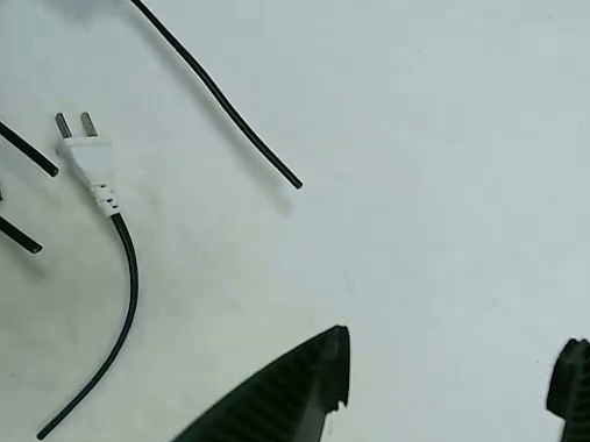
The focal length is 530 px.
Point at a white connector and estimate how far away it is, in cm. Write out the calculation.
Position in the image: (87, 154)
Endpoints: (75, 173), (111, 146)
Span in pixels = √((111 − 75)² + (173 − 146)²) = 45 px
Real span ≈ 2.2 cm
Distance = focal length × real span / span in pixels = 530 × 2.2 / 45 = 25.9 cm
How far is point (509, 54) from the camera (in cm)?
30.4
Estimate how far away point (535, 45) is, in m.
0.306
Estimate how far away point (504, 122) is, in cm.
30.5
